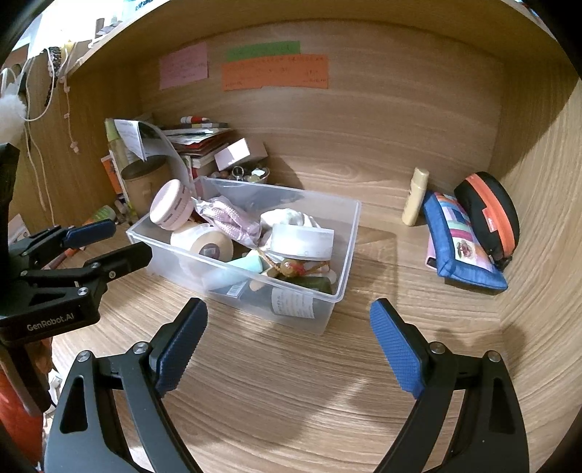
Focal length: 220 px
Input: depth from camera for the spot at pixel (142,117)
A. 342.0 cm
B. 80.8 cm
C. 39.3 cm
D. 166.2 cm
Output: C
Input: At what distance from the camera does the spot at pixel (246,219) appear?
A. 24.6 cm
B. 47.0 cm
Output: A
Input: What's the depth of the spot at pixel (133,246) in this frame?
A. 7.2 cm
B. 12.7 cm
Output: B
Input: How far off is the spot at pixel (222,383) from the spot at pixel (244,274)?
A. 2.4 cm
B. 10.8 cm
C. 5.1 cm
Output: B
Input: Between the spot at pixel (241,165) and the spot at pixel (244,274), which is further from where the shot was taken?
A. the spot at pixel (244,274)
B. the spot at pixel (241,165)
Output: B
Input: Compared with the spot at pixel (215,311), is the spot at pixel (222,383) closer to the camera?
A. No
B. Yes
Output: B
